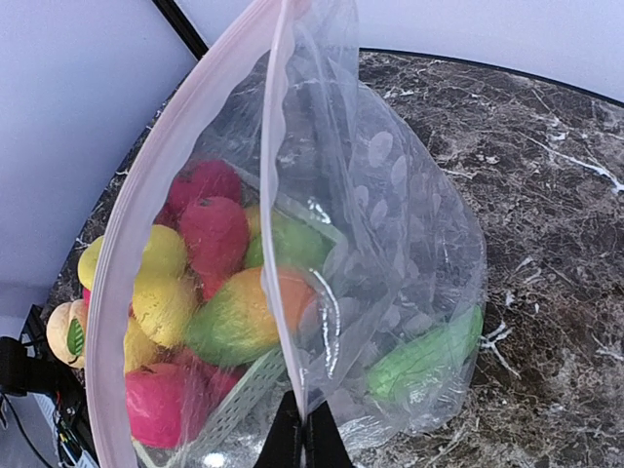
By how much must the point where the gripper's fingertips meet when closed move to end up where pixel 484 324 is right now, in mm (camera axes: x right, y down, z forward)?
(172, 33, 186)

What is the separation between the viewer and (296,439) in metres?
0.069

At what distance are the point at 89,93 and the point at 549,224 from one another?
2.614ft

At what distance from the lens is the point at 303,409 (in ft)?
0.262

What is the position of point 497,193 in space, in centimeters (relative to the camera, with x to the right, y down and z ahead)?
(21.5, -4.6, 32.5)

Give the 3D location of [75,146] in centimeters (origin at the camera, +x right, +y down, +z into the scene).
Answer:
(-46.6, -18.0, 55.9)

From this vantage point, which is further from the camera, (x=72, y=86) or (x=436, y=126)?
(x=72, y=86)

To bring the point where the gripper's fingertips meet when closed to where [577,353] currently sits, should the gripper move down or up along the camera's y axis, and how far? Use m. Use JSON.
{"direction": "down", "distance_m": 0.061}

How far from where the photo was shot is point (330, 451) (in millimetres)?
62

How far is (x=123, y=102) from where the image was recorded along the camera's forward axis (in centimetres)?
61.8

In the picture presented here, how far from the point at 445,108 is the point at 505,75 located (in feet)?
0.395

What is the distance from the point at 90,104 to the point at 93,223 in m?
0.247

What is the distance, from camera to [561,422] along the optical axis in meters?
0.210

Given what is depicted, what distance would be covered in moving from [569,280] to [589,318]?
0.147 feet

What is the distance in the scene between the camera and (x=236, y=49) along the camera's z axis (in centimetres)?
6.9

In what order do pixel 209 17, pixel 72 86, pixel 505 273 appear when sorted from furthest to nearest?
pixel 209 17 > pixel 72 86 > pixel 505 273

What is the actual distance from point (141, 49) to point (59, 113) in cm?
23.4

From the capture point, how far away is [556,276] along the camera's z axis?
268 millimetres

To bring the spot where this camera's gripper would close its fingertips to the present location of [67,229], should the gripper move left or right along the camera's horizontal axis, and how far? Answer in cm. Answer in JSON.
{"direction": "left", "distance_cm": 50.2}

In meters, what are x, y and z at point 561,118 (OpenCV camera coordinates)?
(0.336, -0.152, 0.327)

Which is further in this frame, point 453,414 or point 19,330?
point 19,330

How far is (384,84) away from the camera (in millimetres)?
448

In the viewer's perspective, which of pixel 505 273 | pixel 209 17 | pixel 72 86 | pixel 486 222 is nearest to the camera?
pixel 505 273

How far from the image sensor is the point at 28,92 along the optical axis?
0.437 meters

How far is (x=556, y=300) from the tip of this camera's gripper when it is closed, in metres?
0.299

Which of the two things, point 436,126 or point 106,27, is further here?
point 106,27

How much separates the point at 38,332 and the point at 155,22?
2.371 ft
